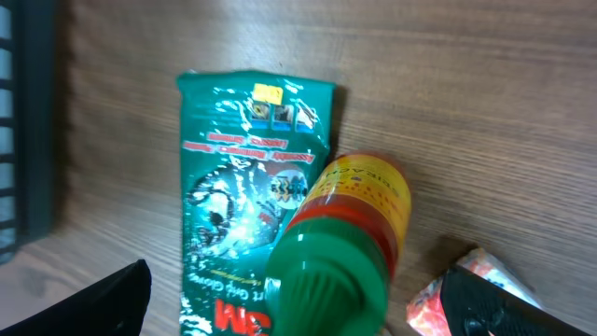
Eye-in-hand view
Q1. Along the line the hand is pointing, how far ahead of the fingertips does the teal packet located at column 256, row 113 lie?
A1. approximately 157 mm

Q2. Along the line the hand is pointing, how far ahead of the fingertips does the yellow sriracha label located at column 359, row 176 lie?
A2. approximately 69 mm

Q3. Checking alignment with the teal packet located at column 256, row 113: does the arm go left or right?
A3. left

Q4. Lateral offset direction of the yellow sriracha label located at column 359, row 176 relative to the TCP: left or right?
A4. right

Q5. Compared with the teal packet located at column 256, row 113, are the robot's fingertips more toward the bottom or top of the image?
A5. bottom

